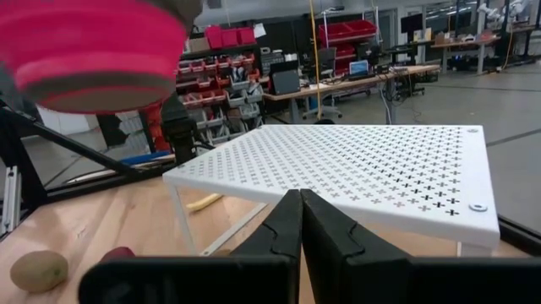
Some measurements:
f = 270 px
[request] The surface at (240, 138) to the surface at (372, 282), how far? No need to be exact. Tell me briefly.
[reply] My estimate is 0.40 m.
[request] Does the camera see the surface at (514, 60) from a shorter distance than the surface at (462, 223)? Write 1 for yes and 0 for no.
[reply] 0
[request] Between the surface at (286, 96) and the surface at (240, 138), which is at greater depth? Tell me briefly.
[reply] The surface at (286, 96) is farther.
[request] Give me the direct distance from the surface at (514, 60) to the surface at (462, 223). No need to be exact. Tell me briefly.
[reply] Straight line: 6.81 m.
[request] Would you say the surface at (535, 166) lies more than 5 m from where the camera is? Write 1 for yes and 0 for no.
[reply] 0
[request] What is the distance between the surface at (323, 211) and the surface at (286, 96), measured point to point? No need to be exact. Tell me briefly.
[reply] Roughly 2.26 m.
